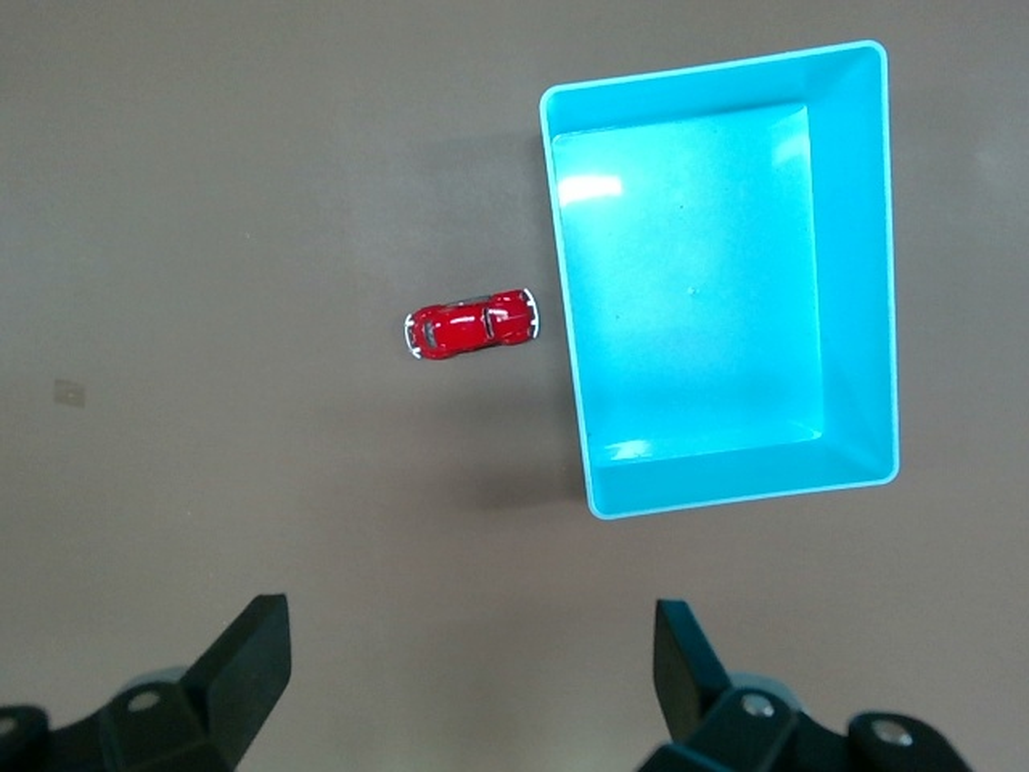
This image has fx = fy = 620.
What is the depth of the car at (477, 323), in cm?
54.2
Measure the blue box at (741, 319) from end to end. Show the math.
Physical span ≈ 32.5 cm
Edges: (710, 67), (764, 496)
Apparent span = √((764 − 710)² + (496 − 67)²) = 432 px
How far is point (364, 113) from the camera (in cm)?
52.8
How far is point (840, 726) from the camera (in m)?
0.614
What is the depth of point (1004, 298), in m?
0.547
